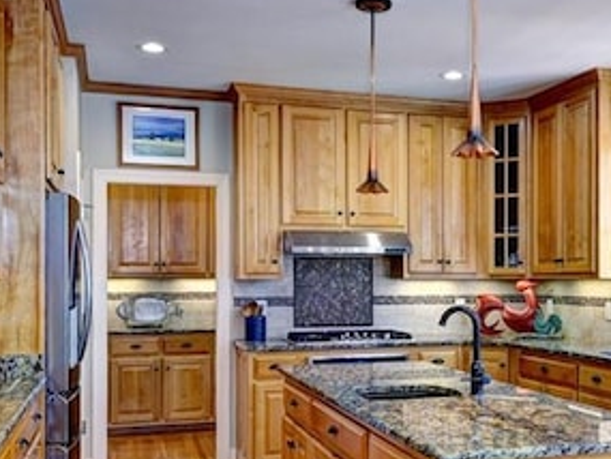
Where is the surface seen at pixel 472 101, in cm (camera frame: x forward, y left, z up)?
(286, -58, 44)

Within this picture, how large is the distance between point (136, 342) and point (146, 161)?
201cm

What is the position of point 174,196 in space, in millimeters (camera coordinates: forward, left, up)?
(7885, 1191, 289)

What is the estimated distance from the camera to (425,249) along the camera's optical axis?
6.08 meters

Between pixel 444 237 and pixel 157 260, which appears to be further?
pixel 157 260

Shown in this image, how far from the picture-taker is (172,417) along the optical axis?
7.26 meters

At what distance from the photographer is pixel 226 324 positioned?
19.3ft

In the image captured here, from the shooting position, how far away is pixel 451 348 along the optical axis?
18.7ft

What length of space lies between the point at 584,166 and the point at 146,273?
4066 mm

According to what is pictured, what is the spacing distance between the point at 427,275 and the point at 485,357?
830mm

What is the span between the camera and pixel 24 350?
12.2 ft

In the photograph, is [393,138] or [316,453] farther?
[393,138]

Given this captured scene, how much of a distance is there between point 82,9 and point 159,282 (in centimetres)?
388

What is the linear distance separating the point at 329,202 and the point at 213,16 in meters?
1.92

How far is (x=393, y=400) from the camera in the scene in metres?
2.80

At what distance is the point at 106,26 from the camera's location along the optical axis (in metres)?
4.51

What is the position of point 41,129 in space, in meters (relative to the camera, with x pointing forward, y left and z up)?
(3.88, 1.16, 0.43)

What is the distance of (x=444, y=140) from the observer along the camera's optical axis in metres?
6.15

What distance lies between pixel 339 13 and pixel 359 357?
223 cm

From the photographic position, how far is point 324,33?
450 cm

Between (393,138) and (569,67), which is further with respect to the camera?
(393,138)

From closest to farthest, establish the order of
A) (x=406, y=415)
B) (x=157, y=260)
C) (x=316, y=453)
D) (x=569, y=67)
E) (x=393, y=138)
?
(x=406, y=415) < (x=316, y=453) < (x=569, y=67) < (x=393, y=138) < (x=157, y=260)

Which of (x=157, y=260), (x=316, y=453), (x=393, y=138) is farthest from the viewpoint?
(x=157, y=260)
